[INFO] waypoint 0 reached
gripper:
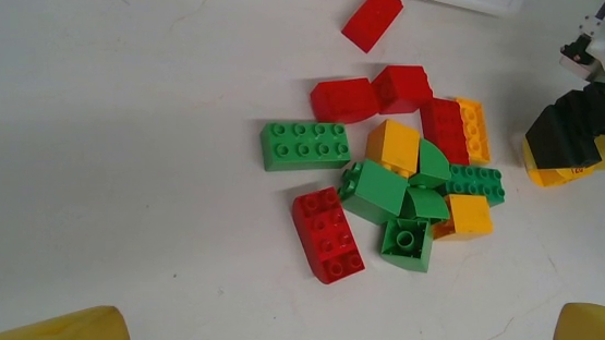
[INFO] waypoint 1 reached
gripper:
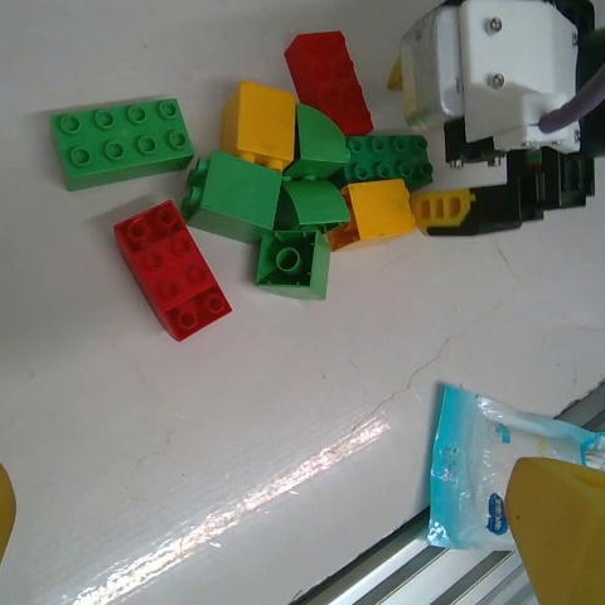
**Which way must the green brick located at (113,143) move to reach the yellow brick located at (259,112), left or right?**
right

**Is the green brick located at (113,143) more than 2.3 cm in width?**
Yep

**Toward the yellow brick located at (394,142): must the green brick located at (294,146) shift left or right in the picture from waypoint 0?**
right

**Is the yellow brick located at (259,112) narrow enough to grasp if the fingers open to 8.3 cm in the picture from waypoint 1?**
Yep

